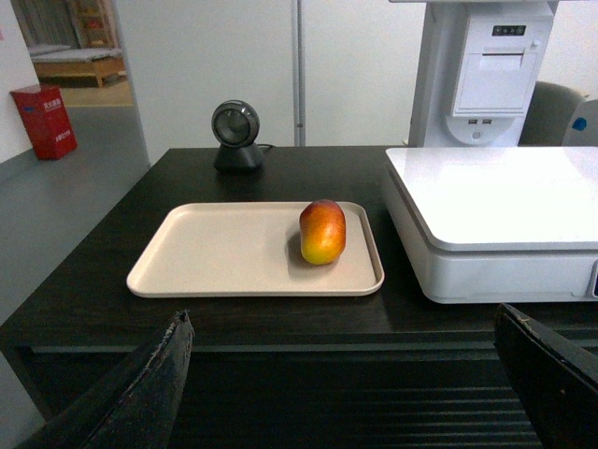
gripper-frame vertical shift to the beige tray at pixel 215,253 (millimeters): down 208
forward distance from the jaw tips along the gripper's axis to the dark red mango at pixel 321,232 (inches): 12.3
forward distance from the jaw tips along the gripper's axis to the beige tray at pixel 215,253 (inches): 13.5
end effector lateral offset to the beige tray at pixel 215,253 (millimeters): left 130
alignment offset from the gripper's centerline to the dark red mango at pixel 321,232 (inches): right 0.4, down 6.3
